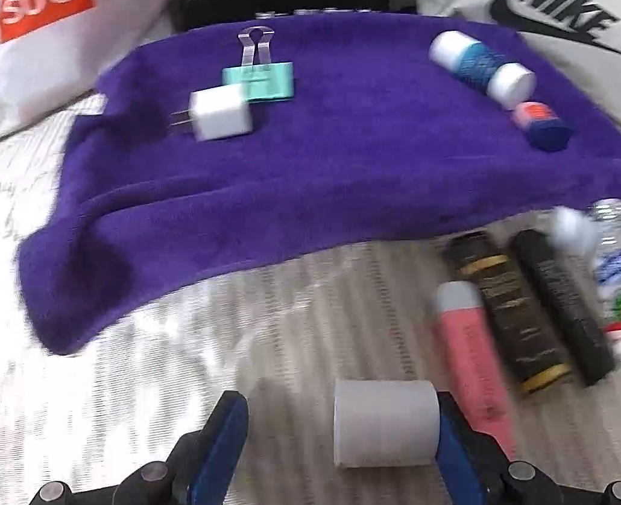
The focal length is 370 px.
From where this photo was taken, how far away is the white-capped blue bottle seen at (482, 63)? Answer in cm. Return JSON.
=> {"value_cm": 22.0}
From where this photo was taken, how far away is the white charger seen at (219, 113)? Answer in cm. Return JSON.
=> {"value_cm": 18.7}
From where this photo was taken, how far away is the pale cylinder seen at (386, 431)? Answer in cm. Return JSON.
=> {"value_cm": 9.6}
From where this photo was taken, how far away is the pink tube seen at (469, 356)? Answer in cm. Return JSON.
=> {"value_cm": 12.2}
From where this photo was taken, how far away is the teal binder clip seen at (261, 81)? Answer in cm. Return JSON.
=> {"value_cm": 22.1}
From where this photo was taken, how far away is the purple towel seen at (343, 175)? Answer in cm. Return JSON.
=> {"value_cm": 13.9}
